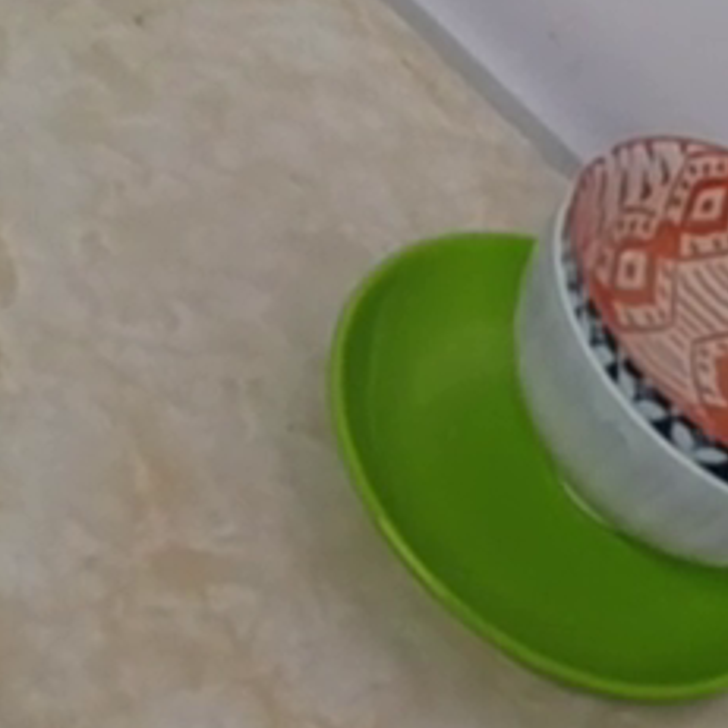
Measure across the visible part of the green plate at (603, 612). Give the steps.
Actual size ≈ 14.3 cm
Edge pixels: (365, 283), (718, 691)
Size in the image = √((718 − 365)² + (691 − 283)²) = 540 px
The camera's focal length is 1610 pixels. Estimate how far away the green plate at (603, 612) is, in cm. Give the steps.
Depth = focal length × actual size / size in the image = 1610 × 14.3 / 540 = 42.6 cm
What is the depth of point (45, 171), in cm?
42.5
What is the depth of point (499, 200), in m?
0.506
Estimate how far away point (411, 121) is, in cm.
50.8
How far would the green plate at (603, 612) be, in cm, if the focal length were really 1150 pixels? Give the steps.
Depth = focal length × actual size / size in the image = 1150 × 14.3 / 540 = 30.5 cm
